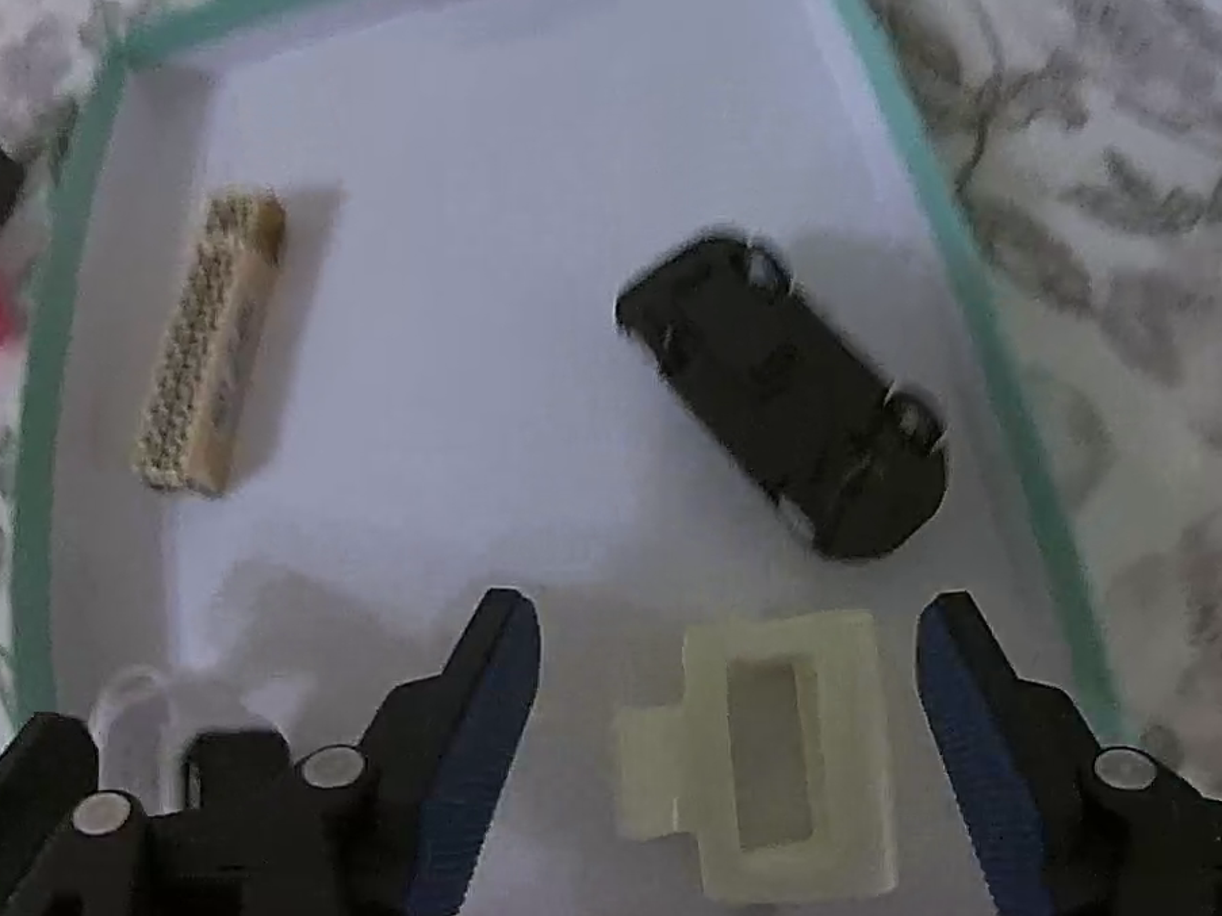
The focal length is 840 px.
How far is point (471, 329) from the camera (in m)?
0.196
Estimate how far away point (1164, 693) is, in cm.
16.3
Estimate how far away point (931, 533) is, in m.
0.177
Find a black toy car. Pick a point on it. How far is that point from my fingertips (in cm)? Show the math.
Where the fingertips would meet: pixel (727, 617), depth ≈ 12.9 cm
Black toy car: pixel (851, 451), depth ≈ 15.7 cm
Forward = object depth - fingertip depth = 15.7 - 12.9 = 2.8 cm
Right of the fingertips ≈ 2.4 cm
Down from the fingertips ≈ -2.5 cm
Distance = sqrt(forward^2 + right^2 + down^2) = sqrt(2.8^2 + 2.4^2 + (-2.5)^2) = 4.5 cm
